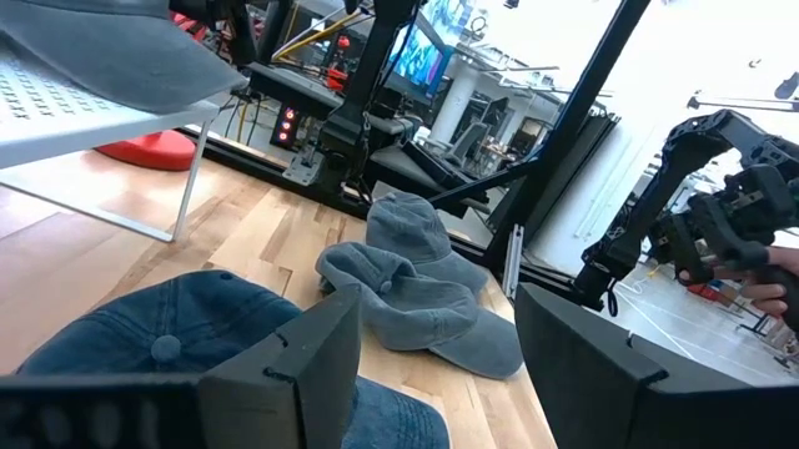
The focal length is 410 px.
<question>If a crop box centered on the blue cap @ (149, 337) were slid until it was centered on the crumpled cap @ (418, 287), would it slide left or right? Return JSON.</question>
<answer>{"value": "right"}</answer>
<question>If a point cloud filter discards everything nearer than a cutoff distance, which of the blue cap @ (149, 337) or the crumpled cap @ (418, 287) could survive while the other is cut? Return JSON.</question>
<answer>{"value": "the crumpled cap"}</answer>
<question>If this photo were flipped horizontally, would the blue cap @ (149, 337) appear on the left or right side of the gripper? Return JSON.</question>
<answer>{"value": "right"}</answer>
